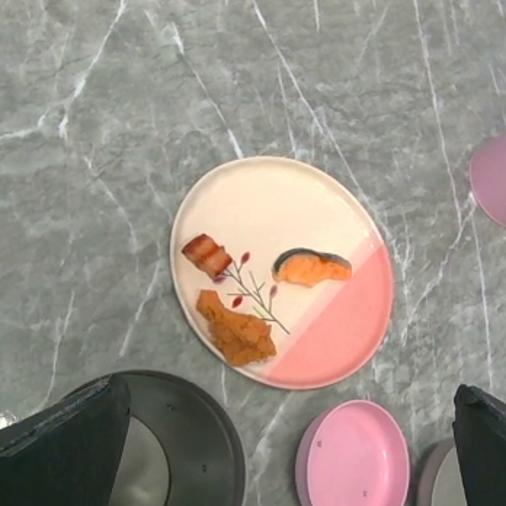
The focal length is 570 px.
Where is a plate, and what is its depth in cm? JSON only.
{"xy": [260, 207], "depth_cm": 49.7}
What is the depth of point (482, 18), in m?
0.74
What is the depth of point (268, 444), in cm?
45.4
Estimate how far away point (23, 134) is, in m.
0.42
